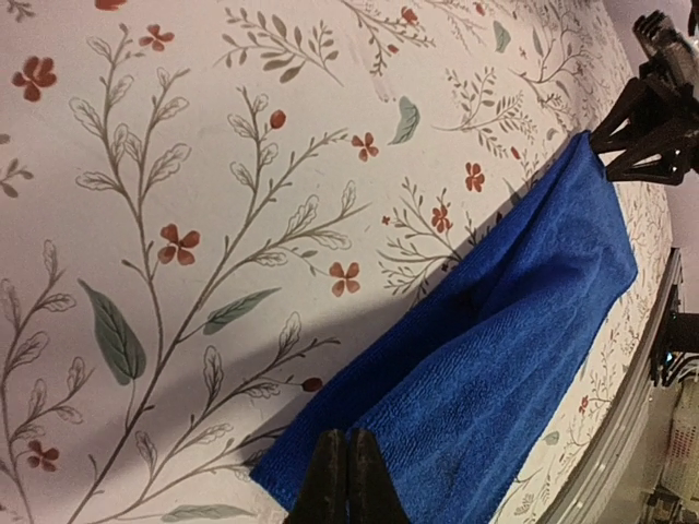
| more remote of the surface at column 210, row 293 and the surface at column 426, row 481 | the surface at column 426, row 481 |
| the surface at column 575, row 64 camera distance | 28.1 centimeters |
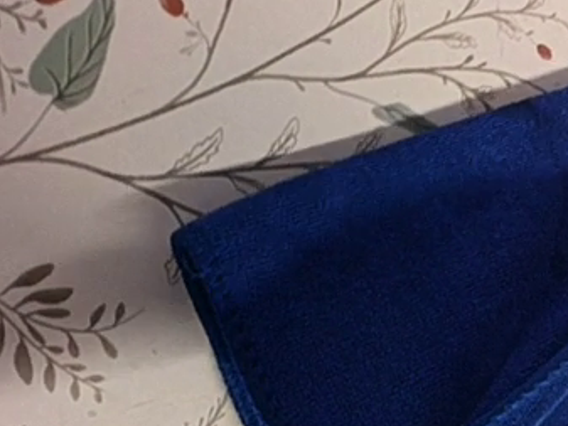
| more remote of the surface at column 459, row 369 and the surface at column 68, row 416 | the surface at column 459, row 369 |
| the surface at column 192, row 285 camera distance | 14.9 centimeters |
